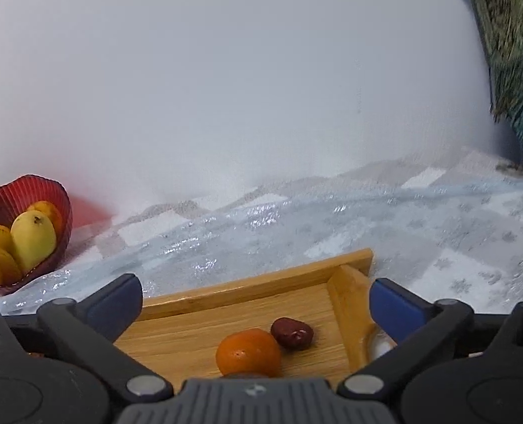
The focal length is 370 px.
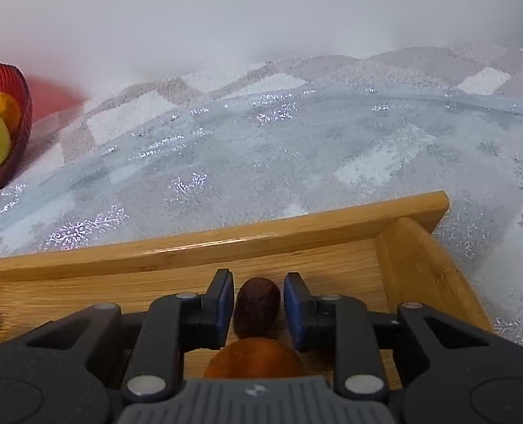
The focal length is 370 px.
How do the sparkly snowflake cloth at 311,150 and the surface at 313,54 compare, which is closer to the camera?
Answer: the sparkly snowflake cloth at 311,150
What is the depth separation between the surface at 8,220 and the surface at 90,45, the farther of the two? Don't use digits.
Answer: one hundred thirty-six millimetres
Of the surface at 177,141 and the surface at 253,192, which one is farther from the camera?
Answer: the surface at 177,141
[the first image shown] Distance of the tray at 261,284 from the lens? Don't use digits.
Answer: three hundred seven millimetres
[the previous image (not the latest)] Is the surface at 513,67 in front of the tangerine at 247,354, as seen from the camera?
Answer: no
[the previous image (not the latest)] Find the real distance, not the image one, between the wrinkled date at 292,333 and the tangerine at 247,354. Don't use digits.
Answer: forty-one millimetres
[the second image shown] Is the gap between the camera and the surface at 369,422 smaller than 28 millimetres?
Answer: no
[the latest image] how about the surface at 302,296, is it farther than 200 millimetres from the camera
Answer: no
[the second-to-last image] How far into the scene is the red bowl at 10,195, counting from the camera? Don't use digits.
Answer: five hundred sixty-one millimetres
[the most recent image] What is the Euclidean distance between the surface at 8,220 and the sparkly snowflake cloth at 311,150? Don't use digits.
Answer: two hundred eighty-seven millimetres
